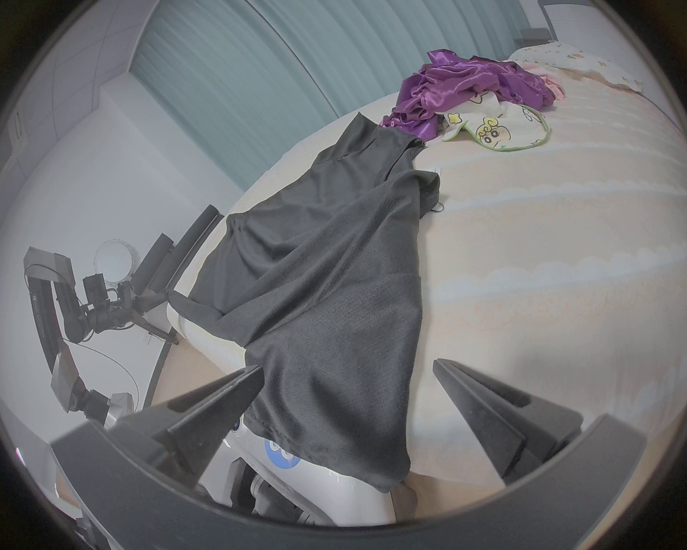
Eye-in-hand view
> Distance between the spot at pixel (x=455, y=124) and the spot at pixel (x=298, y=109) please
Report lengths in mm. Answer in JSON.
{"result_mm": 1730}
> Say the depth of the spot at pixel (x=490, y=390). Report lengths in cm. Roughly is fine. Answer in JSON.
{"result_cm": 5}
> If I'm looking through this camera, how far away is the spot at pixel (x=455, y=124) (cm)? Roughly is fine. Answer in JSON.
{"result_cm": 17}
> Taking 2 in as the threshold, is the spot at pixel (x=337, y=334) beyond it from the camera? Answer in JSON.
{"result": true}
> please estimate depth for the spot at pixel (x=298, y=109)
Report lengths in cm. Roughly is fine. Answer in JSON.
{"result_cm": 125}
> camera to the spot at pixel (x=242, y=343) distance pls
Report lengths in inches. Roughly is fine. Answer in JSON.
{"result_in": 6}
